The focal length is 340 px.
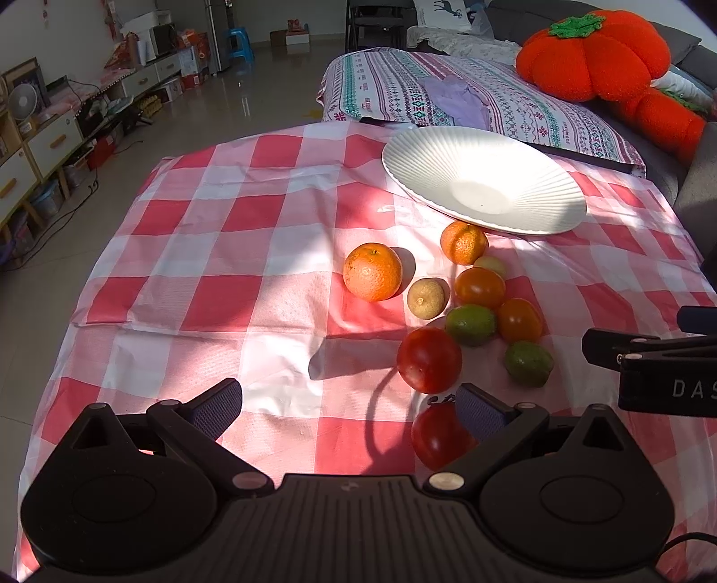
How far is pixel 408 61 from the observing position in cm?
56.7

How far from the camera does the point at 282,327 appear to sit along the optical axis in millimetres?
224

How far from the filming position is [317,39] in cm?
345.1

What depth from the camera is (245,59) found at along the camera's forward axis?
2.734 m

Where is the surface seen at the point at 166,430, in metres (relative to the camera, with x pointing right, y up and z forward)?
(-0.048, -0.033, 0.075)

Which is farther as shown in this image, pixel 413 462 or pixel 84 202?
pixel 84 202

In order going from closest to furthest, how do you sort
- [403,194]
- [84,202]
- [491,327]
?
[491,327]
[403,194]
[84,202]

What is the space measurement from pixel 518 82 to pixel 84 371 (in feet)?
2.653

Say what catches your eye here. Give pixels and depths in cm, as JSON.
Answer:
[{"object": "white ribbed plate", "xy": [484, 179], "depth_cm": 33.4}, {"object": "brown round fruit", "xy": [426, 298], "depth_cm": 21.9}]

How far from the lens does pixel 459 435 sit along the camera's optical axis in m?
0.151

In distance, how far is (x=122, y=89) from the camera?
1.330 meters

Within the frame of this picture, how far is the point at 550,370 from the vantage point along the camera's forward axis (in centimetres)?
18.2

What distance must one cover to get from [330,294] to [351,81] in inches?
16.49

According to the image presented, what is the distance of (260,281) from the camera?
9.92 inches

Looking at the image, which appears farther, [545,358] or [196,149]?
[196,149]

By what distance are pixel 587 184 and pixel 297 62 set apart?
126.86 inches

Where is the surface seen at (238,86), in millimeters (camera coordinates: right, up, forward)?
(-847, 1684, 2043)

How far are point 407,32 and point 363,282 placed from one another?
2446 mm
